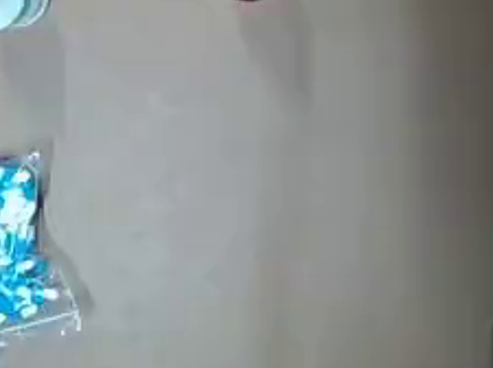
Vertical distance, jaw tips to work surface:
45.3 centimetres
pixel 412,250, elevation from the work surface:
0.0 centimetres
